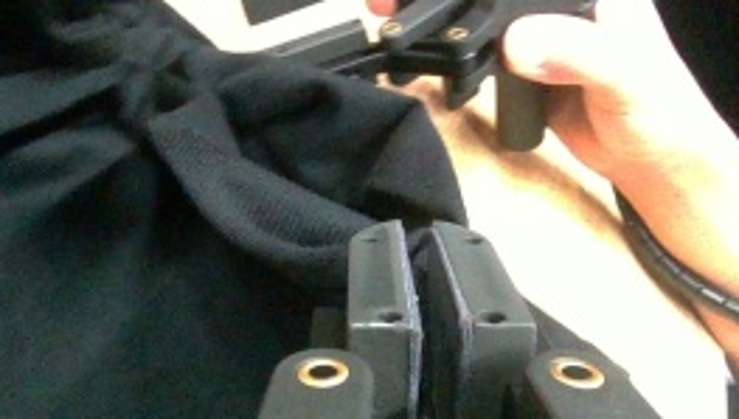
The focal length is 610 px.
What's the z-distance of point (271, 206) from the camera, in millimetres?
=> about 158 millimetres
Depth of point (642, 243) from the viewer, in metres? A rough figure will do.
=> about 0.31 metres
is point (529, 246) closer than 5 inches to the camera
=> no
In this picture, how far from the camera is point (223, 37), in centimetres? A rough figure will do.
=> about 27 centimetres
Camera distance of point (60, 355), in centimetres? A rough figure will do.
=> about 15 centimetres
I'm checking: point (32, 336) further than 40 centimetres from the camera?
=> no
